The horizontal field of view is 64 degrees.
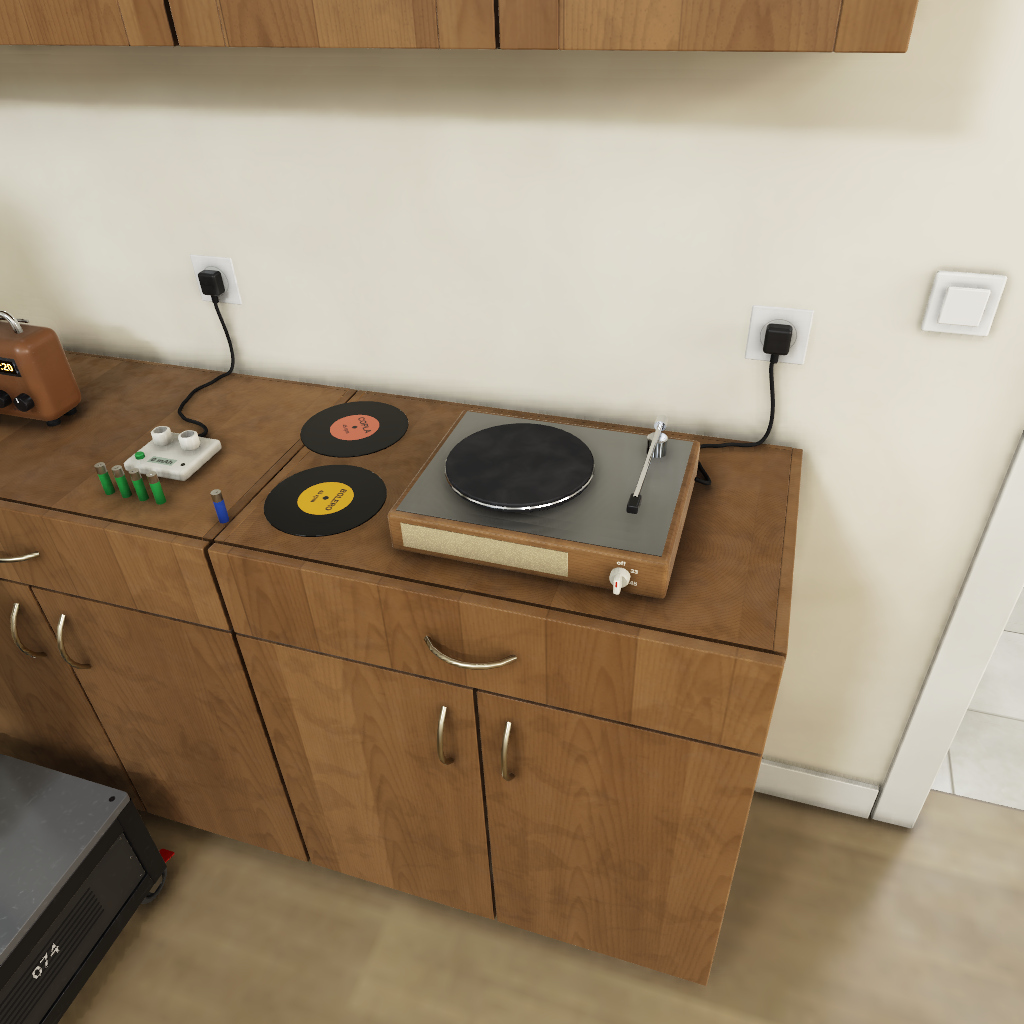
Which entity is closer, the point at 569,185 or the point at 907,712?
the point at 569,185

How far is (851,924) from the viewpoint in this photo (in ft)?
4.957

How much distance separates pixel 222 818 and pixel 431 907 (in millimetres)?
435

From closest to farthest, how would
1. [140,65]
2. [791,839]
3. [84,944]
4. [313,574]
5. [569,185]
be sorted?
[313,574], [569,185], [140,65], [84,944], [791,839]

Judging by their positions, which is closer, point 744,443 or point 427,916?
point 744,443

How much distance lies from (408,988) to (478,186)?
4.429 ft

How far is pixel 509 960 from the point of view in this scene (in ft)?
4.856

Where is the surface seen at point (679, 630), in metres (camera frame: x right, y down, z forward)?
(0.193, 0.136, 0.939)

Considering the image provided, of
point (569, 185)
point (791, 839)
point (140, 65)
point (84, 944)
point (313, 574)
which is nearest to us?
point (313, 574)

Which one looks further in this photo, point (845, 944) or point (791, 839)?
point (791, 839)

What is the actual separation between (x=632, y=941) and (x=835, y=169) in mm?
1201

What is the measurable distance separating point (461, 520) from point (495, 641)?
0.157 metres

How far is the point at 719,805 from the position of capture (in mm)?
1067

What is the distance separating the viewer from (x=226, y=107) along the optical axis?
1.224 m

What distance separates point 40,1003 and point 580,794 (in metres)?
0.967

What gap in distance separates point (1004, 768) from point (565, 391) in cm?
130.9

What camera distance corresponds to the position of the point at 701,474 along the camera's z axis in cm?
118.9

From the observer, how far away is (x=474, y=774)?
120.3 centimetres

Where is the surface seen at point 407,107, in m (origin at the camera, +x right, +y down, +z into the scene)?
(-0.146, -0.566, 1.140)

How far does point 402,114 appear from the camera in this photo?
45.18 inches

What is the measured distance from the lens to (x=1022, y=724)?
73.02 inches

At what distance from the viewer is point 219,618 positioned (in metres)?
1.174

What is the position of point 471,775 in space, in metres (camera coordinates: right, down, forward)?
(-0.060, 0.390, 1.207)
